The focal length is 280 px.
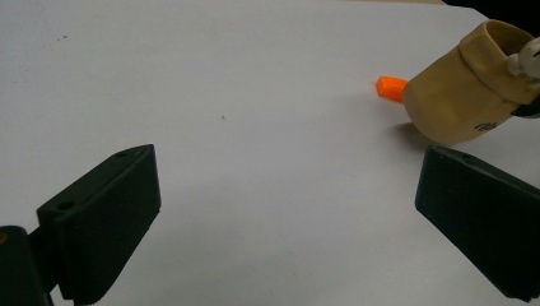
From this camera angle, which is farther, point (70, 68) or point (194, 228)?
point (70, 68)

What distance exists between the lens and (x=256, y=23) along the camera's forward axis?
13.64 inches

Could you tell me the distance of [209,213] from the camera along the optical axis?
18.2cm

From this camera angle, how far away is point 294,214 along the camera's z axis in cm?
19.5

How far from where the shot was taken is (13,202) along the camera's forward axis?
0.160 meters

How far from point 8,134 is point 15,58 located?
0.084 m

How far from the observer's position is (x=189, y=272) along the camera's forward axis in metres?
0.158

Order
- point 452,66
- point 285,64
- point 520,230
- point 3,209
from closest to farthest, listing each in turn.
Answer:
point 520,230
point 3,209
point 452,66
point 285,64

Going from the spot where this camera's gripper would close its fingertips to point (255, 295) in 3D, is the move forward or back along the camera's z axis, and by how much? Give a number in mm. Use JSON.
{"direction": "forward", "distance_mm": 47}

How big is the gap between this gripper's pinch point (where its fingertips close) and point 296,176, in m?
0.106

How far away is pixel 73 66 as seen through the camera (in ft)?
0.767

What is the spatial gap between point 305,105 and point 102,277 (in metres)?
0.231

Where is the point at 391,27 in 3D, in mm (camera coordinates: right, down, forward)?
(190, -197, 430)

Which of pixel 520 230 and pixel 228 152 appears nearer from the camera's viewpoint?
pixel 520 230

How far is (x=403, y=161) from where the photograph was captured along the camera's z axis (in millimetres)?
253

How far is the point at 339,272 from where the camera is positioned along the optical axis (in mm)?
177

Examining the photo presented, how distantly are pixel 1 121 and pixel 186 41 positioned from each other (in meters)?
0.170

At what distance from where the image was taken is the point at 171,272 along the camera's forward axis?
15.6cm

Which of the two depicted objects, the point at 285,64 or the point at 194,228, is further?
the point at 285,64

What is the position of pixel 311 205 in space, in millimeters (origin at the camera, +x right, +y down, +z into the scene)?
(30, 39, 203)

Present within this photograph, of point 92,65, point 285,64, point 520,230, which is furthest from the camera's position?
point 285,64

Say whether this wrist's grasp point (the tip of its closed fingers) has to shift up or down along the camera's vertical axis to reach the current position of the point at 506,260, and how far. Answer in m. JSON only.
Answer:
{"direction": "down", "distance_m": 0.024}

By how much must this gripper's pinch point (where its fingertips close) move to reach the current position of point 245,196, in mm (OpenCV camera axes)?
(-27, 29, 84)

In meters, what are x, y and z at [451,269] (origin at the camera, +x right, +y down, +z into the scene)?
(0.130, 0.083, 0.196)

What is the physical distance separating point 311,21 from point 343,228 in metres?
0.301

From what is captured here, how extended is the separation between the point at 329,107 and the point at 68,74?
0.232 metres

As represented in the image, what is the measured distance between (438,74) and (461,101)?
0.028m
